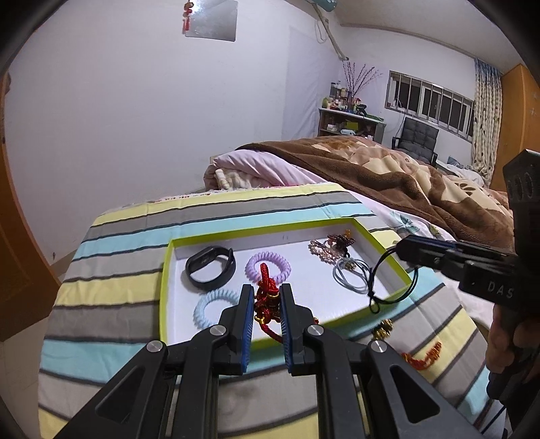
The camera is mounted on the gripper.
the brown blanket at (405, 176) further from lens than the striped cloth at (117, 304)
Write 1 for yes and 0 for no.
1
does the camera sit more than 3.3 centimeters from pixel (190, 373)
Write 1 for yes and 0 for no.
1
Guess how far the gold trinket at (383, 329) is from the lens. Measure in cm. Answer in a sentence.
Relative to the camera, the gold trinket at (383, 329) sits at a depth of 18.3 centimeters.
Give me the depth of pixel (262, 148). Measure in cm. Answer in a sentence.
Relative to the camera, pixel (262, 148) sits at a depth of 69.9 centimeters.
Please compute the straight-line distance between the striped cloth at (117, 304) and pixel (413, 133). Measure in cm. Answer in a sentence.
The distance from the striped cloth at (117, 304) to pixel (413, 133) is 268.0 centimeters.
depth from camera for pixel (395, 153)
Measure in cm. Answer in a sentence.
The range from the camera to pixel (395, 153) is 82.2 centimeters.
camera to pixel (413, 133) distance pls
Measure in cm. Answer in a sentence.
From the viewpoint of this photo, pixel (413, 133) is 170.8 centimeters away.
